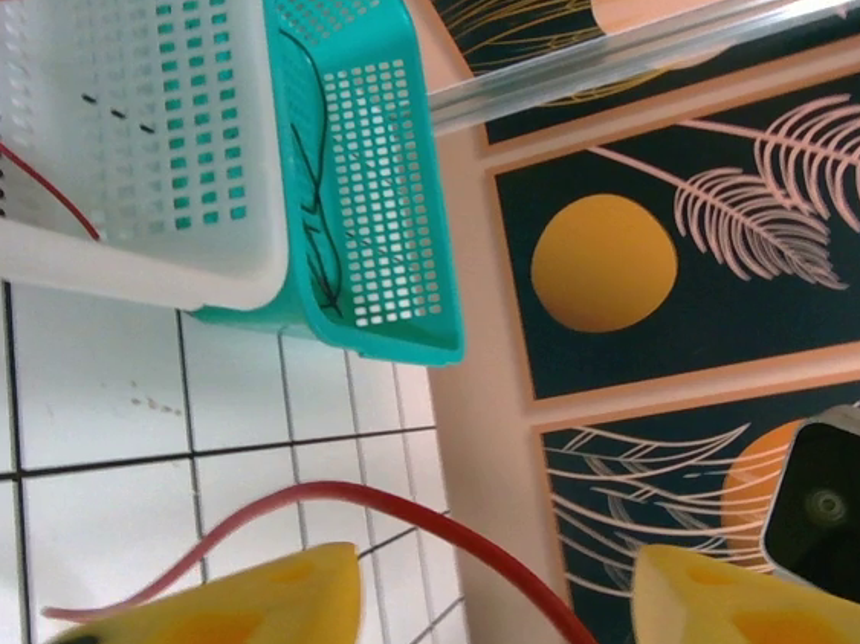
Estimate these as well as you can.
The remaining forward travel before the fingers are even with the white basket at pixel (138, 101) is 25.7 cm.
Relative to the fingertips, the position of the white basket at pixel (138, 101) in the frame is higher.
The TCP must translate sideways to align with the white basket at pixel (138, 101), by 17.8 cm to the left.
